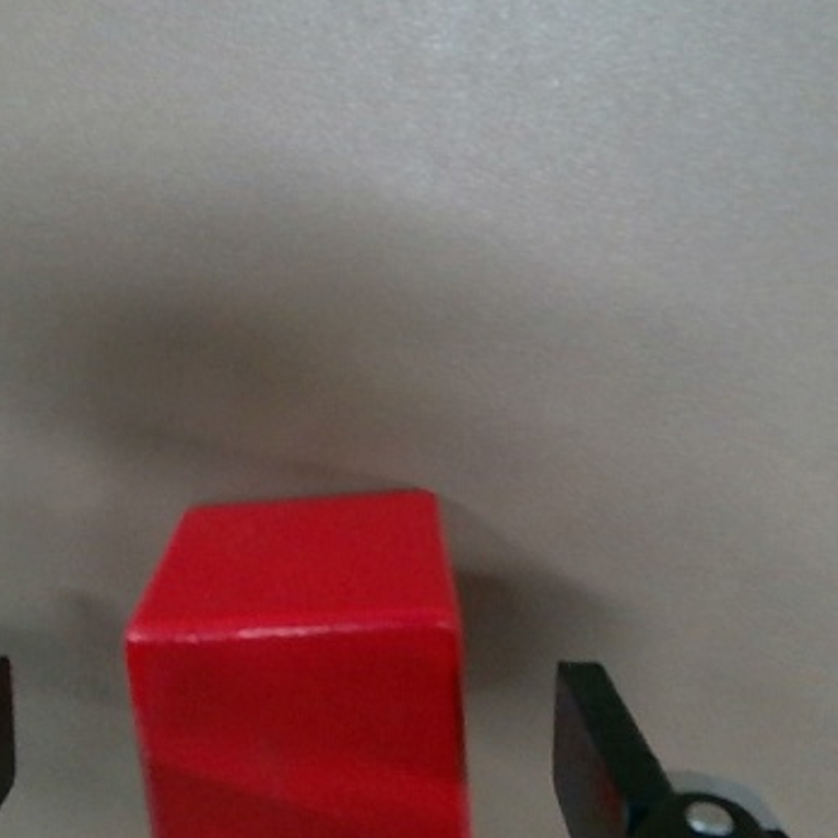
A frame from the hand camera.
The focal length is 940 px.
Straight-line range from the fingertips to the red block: 4 centimeters.
